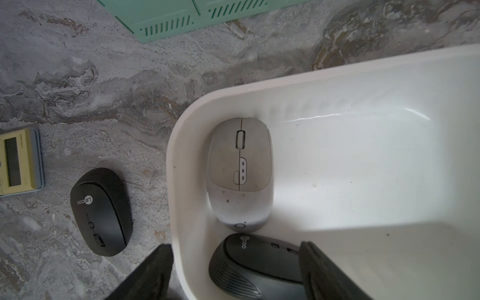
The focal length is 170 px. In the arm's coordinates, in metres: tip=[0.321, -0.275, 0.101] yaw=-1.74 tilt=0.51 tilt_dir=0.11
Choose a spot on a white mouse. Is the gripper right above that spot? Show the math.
White mouse: at (240, 156)
Going straight down, the gripper lands at: (245, 215)
Offset right in the image ≈ -0.003 m
Offset up in the image ≈ 0.048 m
Image right, in the arm's axes = (cos(yaw), sin(yaw)) = (cos(-1.74), sin(-1.74)) = (-0.168, -0.986)
Image up, in the arm's axes = (-sin(yaw), cos(yaw)) = (0.986, -0.168)
Move = offset right · image right + offset up · image up = -0.003 · (-0.168, -0.986) + 0.048 · (0.986, -0.168) = (0.048, -0.005) m
New position = tip + move = (0.321, -0.275) + (0.048, -0.005) = (0.369, -0.280) m
Length of the move = √(0.048² + (-0.005)²) = 0.048 m
Lined up (within 0.02 m)? 0.048 ≥ 0.02, so no
